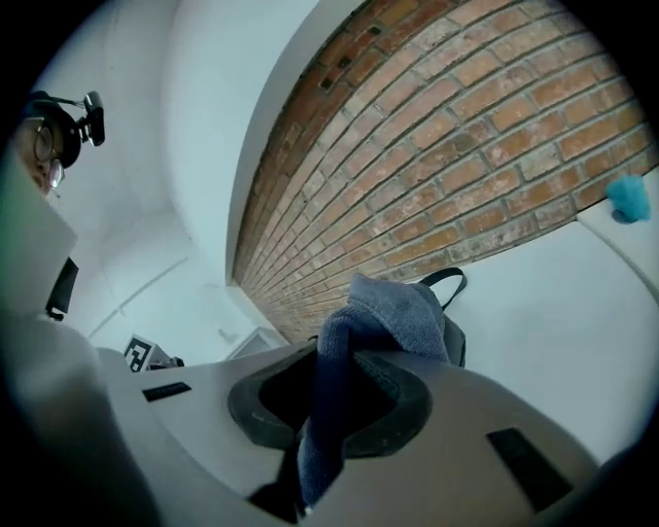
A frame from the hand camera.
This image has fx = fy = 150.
the surface at (394, 309) depth - 0.098 metres
range offset the surface at (276, 270) behind the surface at (392, 223) - 0.600 metres
far object the surface at (455, 318) vs the surface at (209, 327) - The surface at (209, 327)
the surface at (202, 360) z-depth - 1.475 metres
the surface at (195, 318) distance from viewpoint - 1.623 metres
